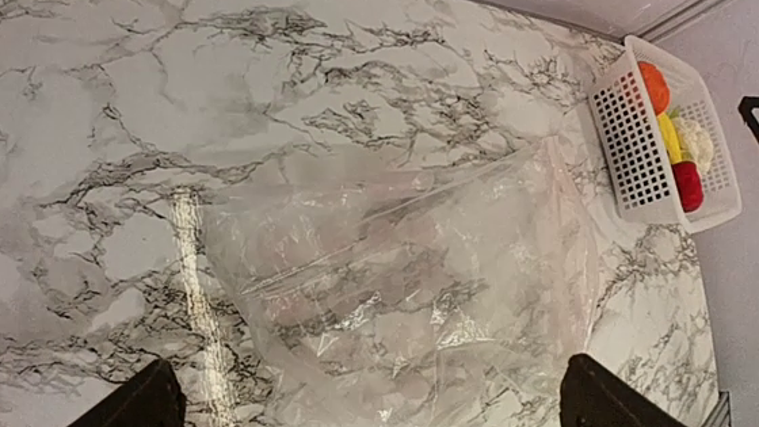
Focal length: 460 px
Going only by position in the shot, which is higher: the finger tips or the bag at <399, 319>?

the bag at <399, 319>

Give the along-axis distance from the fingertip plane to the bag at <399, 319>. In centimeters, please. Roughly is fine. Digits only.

19

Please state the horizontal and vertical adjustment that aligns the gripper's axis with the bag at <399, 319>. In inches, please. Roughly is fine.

right 1 and down 7

